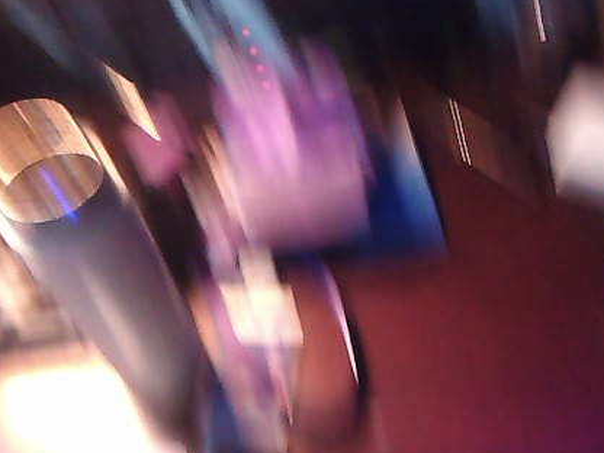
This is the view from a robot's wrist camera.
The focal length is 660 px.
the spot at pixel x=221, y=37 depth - 74.7 centimetres
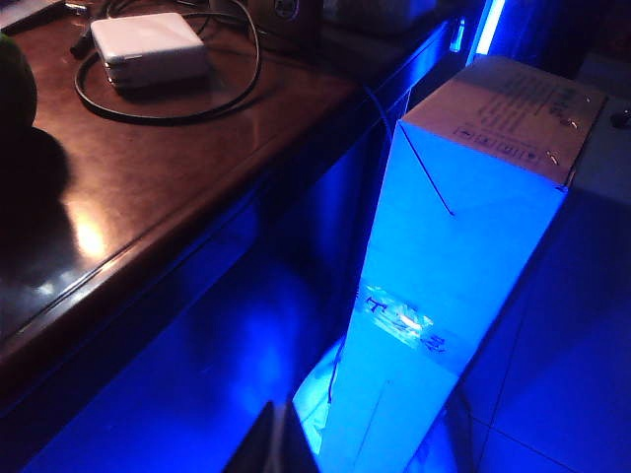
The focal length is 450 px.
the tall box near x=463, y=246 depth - 32.7 centimetres
